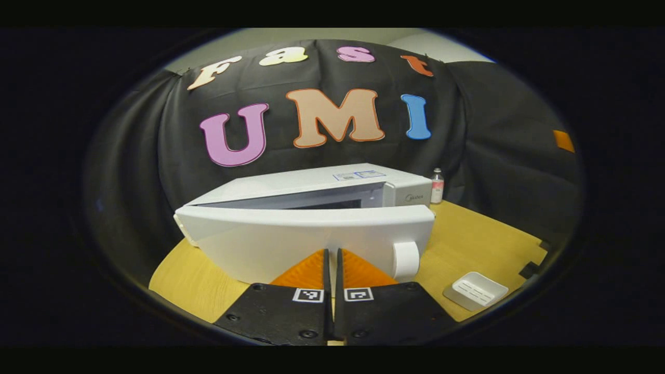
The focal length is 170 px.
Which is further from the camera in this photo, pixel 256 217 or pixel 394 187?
pixel 394 187

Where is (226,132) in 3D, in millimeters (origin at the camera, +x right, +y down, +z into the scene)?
(-425, -265, 516)

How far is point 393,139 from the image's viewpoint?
2.095 feet

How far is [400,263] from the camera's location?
13.5 centimetres

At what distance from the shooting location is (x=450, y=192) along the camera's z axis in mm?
785

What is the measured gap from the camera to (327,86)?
0.535 metres

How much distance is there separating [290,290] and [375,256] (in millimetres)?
109

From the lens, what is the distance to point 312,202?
0.737 ft

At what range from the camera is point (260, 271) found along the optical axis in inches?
7.51

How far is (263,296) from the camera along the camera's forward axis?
0.216 ft

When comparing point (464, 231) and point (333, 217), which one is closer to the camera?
point (333, 217)

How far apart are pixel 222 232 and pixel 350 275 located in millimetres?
153

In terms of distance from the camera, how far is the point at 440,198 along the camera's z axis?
605 millimetres

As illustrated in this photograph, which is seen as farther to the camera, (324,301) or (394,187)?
(394,187)

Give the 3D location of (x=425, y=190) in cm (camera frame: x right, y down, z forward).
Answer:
(14.9, -0.1, 23.8)

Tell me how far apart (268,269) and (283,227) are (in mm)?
99

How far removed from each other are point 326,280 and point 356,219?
0.067m
